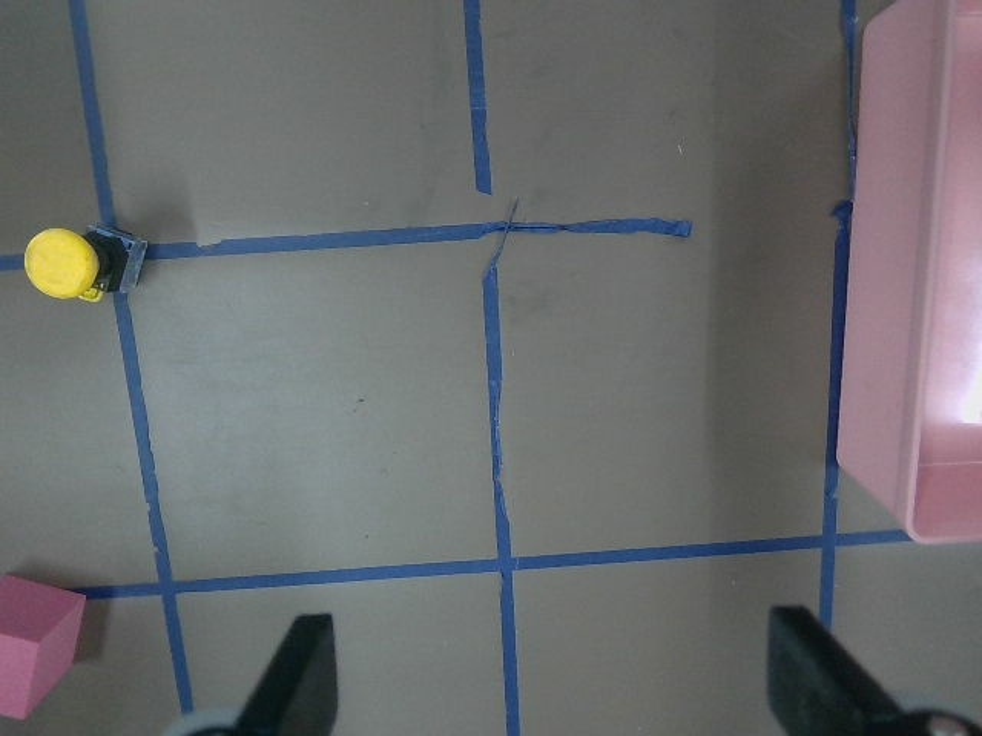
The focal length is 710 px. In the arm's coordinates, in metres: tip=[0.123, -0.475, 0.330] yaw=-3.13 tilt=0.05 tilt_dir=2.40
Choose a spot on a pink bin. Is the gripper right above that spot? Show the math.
Pink bin: pixel (912, 368)
Spot straight below the gripper: (499, 389)
Gap right in the image ≈ 0.227 m
Gap up in the image ≈ 0.019 m
Image right, in the arm's axes = (cos(yaw), sin(yaw)) = (cos(-3.13), sin(-3.13)) = (-1.000, -0.012)
Image up, in the arm's axes = (-sin(yaw), cos(yaw)) = (0.012, -1.000)
Move = gap right * image right + gap up * image up = 0.227 * (-1.000, -0.012) + 0.019 * (0.012, -1.000) = (-0.227, -0.022) m
Target = tip + move = (0.123, -0.475) + (-0.227, -0.022) = (-0.104, -0.497) m
Length of the move = sqrt((-0.227)^2 + (-0.022)^2) = 0.228 m
Lined up (within 0.02 m)? 0.228 >= 0.02, so no
